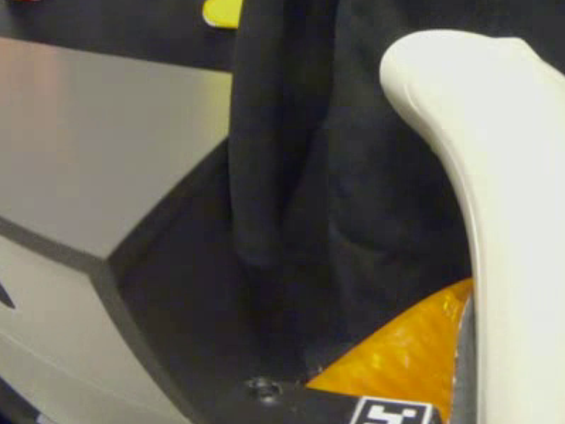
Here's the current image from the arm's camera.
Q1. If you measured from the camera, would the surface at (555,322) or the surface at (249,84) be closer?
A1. surface at (555,322)

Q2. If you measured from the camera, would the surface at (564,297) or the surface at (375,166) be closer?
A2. surface at (564,297)

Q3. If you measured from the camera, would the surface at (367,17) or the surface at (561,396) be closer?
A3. surface at (561,396)

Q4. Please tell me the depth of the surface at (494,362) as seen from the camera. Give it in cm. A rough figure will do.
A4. 10

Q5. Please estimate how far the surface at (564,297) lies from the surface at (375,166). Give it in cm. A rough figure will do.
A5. 13

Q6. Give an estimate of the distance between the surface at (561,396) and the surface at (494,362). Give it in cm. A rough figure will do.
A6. 2

